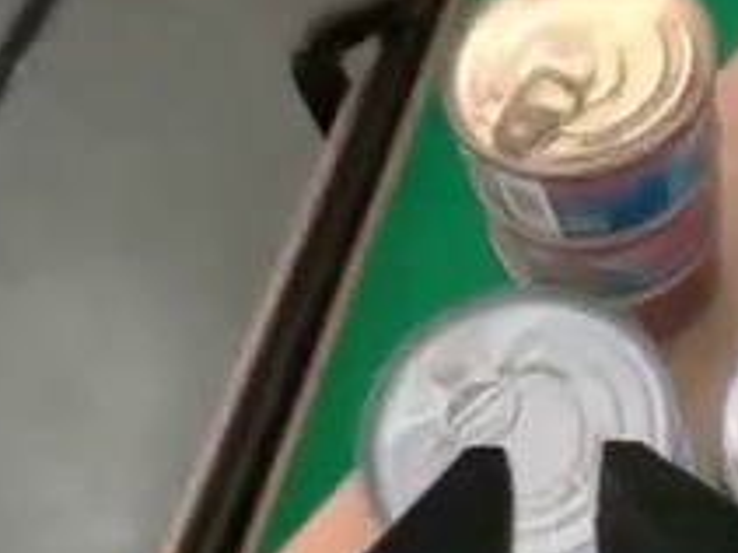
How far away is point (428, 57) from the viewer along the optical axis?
58.6 centimetres

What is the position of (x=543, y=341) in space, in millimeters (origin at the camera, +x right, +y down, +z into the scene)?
(46, 17, 295)

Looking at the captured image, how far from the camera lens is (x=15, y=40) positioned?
213.8 centimetres

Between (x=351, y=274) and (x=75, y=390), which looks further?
(x=75, y=390)

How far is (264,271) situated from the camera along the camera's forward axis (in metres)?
1.688

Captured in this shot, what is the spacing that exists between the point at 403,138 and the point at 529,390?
0.291 m

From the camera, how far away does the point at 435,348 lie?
0.306 m

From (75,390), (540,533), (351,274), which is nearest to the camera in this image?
(540,533)

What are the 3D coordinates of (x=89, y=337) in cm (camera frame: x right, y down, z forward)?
(-41.4, 9.2, 173.4)

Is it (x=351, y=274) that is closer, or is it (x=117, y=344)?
(x=351, y=274)

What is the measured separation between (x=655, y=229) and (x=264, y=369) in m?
0.213

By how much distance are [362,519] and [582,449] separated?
0.163m

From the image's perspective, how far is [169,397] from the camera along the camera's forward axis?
163.3cm

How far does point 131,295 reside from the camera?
174.7 centimetres

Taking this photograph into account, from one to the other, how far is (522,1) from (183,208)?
4.853 feet

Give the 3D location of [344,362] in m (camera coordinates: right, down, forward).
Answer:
(-0.010, 0.039, 0.512)

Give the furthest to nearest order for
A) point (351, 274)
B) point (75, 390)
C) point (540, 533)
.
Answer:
point (75, 390) > point (351, 274) > point (540, 533)

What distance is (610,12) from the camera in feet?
1.145

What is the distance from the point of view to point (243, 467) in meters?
0.487

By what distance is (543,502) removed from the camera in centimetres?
27.5

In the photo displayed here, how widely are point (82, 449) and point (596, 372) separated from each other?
4.737 ft

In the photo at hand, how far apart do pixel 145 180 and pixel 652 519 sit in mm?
1823
